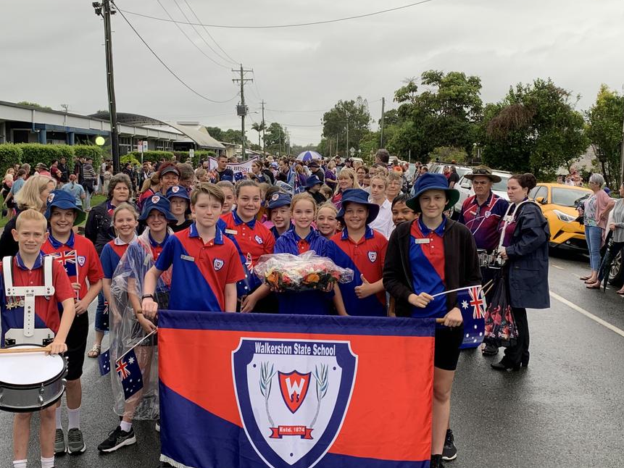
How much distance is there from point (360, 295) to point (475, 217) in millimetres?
2515

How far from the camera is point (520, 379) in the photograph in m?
6.79

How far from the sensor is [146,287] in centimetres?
466

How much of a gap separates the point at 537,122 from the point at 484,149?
9.28ft

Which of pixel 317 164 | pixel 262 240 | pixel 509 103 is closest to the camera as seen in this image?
pixel 262 240

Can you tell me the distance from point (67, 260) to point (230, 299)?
3.90 ft

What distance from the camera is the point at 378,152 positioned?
40.7 ft

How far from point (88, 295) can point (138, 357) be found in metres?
0.66

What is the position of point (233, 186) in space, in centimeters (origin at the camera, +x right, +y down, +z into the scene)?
(-90, -55, 792)

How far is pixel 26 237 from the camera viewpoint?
13.1 ft

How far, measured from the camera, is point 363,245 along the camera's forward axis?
5181 mm

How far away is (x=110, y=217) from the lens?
692cm

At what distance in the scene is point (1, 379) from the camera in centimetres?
362

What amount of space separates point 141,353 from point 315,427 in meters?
1.61

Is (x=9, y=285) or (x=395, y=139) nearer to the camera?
(x=9, y=285)

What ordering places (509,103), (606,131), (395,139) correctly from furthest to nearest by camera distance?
(395,139) → (509,103) → (606,131)

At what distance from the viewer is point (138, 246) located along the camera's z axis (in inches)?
198

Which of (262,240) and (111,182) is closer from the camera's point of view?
(262,240)

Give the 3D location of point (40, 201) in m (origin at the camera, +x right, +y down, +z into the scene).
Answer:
(-2.20, -0.27, 5.45)

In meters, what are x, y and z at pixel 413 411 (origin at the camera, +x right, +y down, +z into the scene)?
(0.61, 1.07, 4.21)

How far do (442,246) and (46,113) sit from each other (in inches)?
1405

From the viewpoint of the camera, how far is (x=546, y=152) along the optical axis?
29.0 meters

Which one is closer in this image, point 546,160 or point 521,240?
point 521,240
